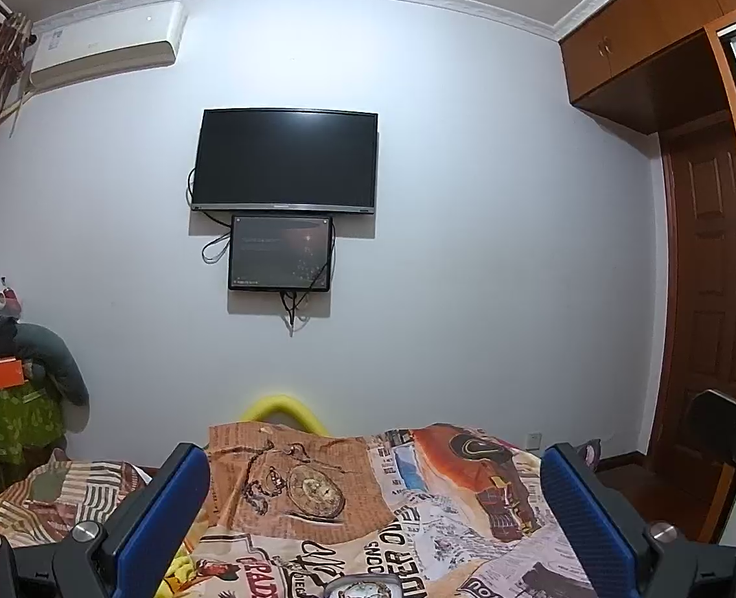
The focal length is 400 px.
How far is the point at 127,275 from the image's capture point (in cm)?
144.4

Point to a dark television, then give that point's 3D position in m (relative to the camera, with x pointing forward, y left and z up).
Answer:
(287,160), at (1.482, 0.315, 0.548)

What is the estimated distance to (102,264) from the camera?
141.9cm

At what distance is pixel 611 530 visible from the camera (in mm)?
69

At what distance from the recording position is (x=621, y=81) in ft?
4.610

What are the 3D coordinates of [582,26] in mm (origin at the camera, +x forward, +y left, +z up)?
(1527, -1117, 1493)

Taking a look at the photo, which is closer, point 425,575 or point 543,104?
point 425,575

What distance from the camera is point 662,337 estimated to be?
184.3 centimetres

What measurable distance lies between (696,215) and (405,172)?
5.275 ft

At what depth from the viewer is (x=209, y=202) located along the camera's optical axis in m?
1.433

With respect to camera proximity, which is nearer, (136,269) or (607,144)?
(136,269)

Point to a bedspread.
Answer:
[310,571]

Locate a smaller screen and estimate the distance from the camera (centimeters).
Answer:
[280, 254], 148.6 centimeters

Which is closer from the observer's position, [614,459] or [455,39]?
[455,39]

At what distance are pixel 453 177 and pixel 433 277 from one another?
1.510 feet

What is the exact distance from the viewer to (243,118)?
4.758 feet

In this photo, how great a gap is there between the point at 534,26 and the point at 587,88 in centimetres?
49.7

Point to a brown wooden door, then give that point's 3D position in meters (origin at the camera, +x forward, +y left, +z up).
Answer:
(705,306), at (1.529, -1.755, 0.011)

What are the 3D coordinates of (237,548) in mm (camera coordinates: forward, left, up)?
(553, 226, -417)

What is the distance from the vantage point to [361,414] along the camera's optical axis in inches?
64.04

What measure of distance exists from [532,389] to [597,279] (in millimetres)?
676
